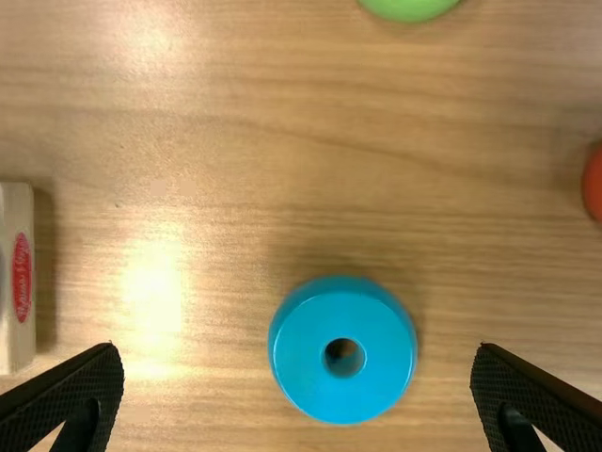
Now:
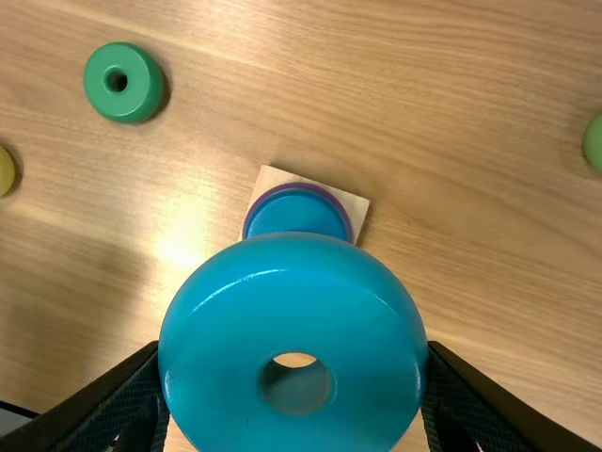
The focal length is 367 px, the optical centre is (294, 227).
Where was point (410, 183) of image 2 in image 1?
[97, 137]
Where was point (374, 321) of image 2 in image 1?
moved
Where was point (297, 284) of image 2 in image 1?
out of view
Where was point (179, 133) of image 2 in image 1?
out of view
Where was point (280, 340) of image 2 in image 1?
out of view
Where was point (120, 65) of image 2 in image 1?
out of view
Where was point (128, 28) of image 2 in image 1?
out of view
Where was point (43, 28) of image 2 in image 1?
out of view
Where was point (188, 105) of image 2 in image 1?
out of view
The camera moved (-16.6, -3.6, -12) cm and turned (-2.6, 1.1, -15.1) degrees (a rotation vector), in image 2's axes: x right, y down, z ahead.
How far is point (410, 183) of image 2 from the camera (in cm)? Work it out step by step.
In image 1: (97, 137)
Lens distortion: small
With the camera's turn undone = (97, 137) rotated by (2.6, -1.1, 15.1) degrees = (118, 68)
Disparity in x = 118 − 410 = -292 px
Pixels from centre = 118 − 294 = -176 px
Depth = (focal length × move right − pixels from centre × move ahead) / disparity = (367 × (-16.6) − (-176) × (-12)) / (-292) = (-6092.2 − 2112) / (-292) = -8204.2 / (-292) = 28.1 cm
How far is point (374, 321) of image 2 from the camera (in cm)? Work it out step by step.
In image 1: it moved, so can't triangulate
Depth ≈ 7.5 cm
